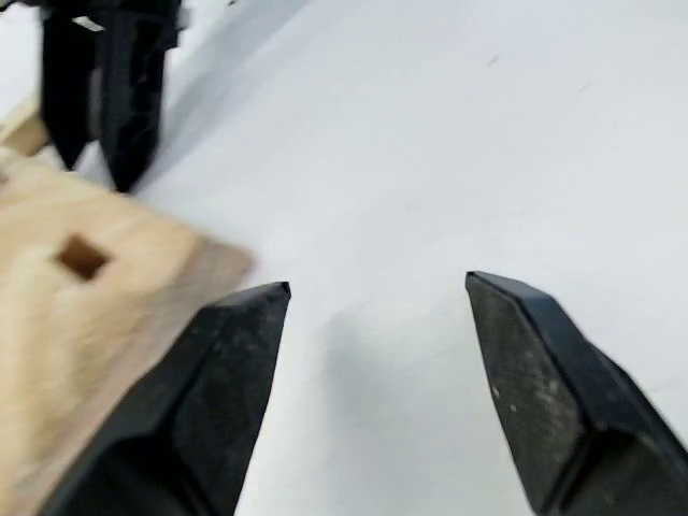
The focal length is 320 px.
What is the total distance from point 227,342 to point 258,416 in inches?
0.94

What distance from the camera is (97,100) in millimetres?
163

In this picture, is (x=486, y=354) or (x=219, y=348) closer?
(x=219, y=348)

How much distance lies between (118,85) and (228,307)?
0.165m

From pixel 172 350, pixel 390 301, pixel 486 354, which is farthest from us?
pixel 390 301

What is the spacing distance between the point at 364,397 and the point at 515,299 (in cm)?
6.2

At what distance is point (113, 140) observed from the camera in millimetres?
171

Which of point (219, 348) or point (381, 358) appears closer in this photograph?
point (219, 348)

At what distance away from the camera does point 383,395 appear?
0.107 metres

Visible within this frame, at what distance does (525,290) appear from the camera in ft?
0.238

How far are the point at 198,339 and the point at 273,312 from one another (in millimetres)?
28

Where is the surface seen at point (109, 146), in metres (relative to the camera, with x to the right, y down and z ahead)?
(-0.132, -0.068, 0.172)

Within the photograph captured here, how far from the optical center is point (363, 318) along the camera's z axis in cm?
12.0

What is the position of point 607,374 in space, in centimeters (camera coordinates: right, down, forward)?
(4.2, 1.7, 5.5)

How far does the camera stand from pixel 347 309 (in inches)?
4.84

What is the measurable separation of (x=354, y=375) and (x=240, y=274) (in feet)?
0.219

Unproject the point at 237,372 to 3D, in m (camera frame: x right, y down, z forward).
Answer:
(-0.025, 0.020, 0.066)

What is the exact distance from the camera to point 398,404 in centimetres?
10.5

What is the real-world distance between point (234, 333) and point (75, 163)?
0.201m

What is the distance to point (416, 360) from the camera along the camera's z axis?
0.109 meters

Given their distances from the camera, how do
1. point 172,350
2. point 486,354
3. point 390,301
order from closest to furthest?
point 172,350
point 486,354
point 390,301

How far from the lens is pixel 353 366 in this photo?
114mm
